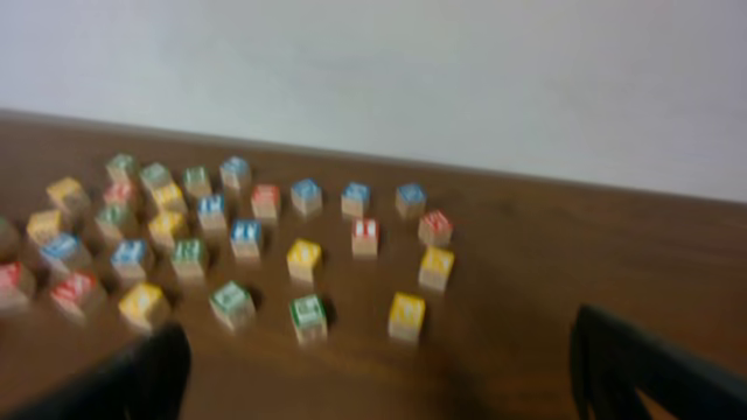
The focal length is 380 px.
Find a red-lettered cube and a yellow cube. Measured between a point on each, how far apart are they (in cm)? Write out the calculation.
Red-lettered cube: at (437, 228), depth ≈ 45.0 cm
Yellow cube: at (305, 254), depth ≈ 41.8 cm
Offset across the image ≈ 15.4 cm
Depth offset = 45.0 − 41.8 = 3.2 cm
Distance = √(offset across the image² + depth offset²) = √(15.4² + 3.2²) = 15.7 cm
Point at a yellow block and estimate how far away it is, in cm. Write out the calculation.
Location: (409, 305)
Edge pixels: (392, 306), (424, 314)
Span in pixels = √((424 − 392)² + (314 − 306)²) = 33 px
Physical span ≈ 3.1 cm
Depth = focal length × physical span / span in pixels = 380 × 3.1 / 33 = 35.7 cm
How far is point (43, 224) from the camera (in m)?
0.442
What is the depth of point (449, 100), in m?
0.524
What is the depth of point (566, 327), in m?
0.392
